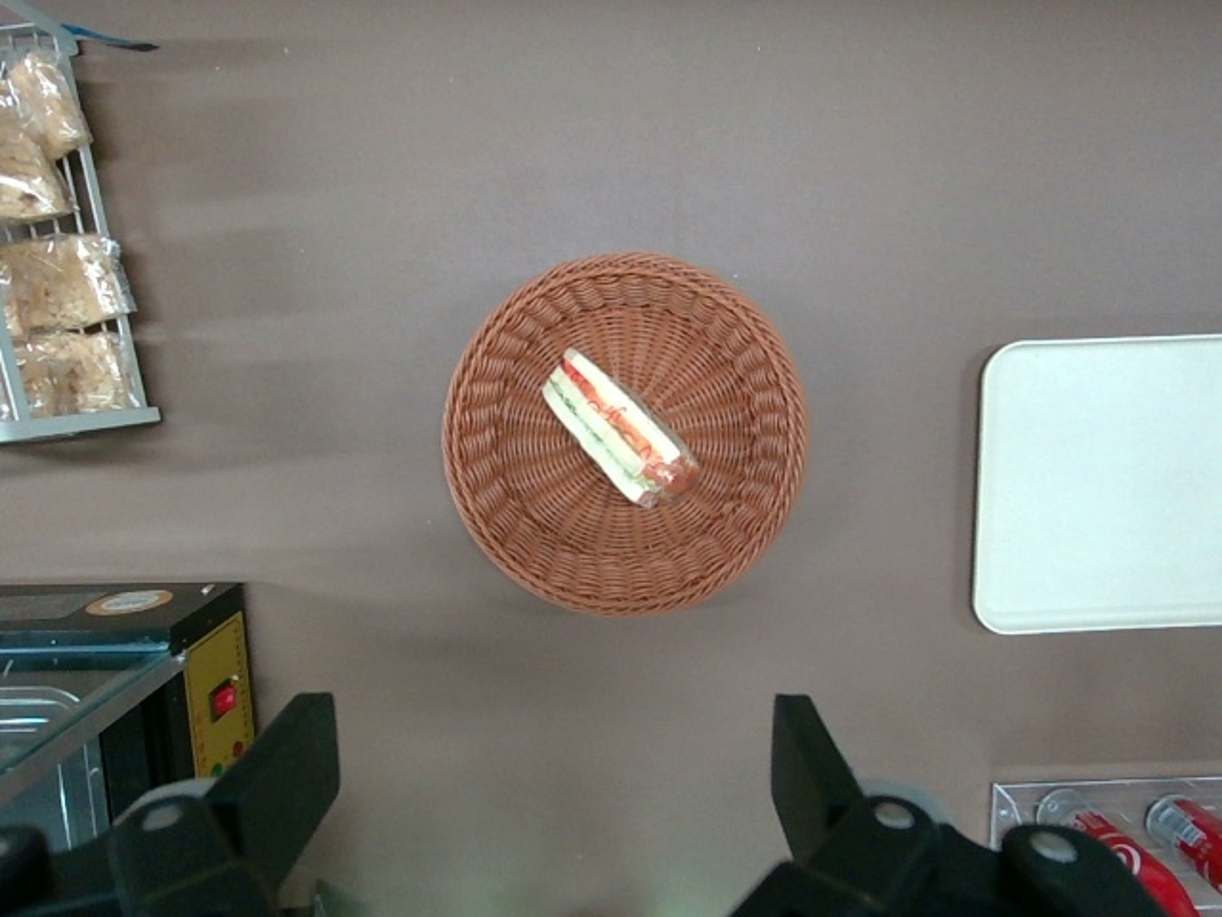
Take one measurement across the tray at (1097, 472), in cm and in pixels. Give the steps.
Actual span: about 26.0 cm
Edges: (1097, 339), (1097, 629)
Apparent span = 629 - 339 = 290 px
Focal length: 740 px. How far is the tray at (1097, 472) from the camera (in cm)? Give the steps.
Distance from the camera = focal length * actual span / apparent span = 740 * 26.0 / 290 = 66.3 cm
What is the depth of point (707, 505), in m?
0.62
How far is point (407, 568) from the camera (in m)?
0.65
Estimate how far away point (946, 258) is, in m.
0.62
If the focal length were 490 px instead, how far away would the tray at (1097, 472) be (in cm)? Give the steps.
Distance from the camera = focal length * actual span / apparent span = 490 * 26.0 / 290 = 43.9 cm
